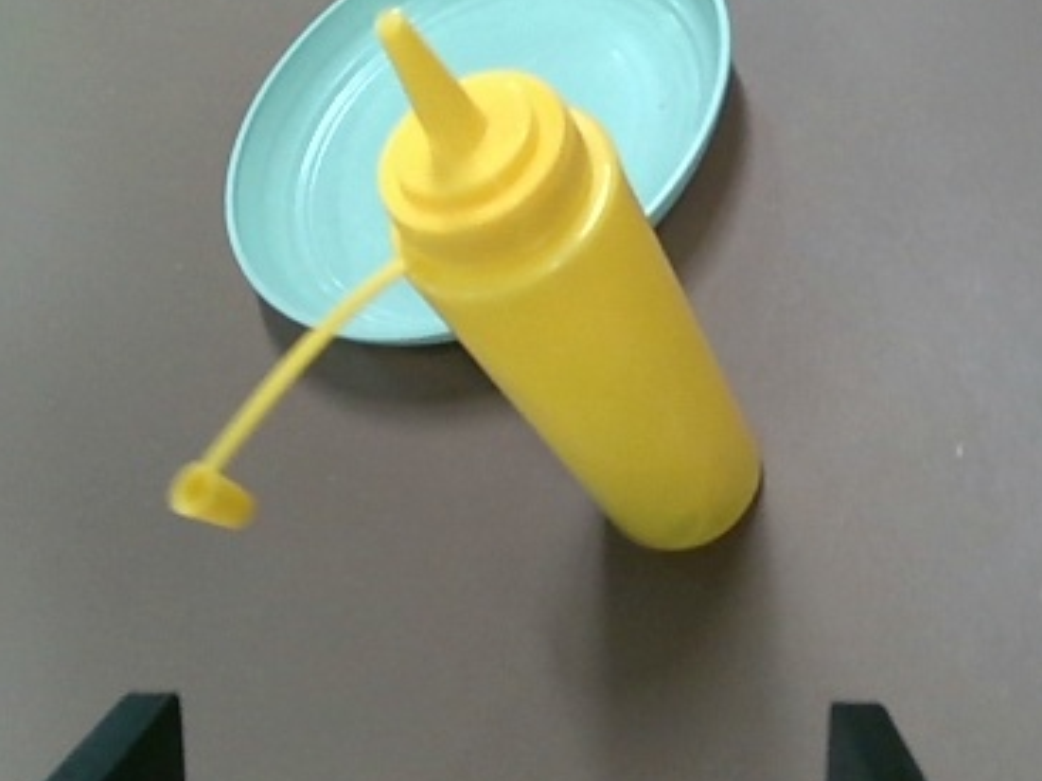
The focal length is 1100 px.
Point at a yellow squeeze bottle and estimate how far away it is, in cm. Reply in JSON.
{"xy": [521, 234], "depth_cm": 19.1}
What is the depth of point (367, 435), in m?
0.365
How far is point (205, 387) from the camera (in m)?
0.404
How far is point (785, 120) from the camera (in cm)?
37.3
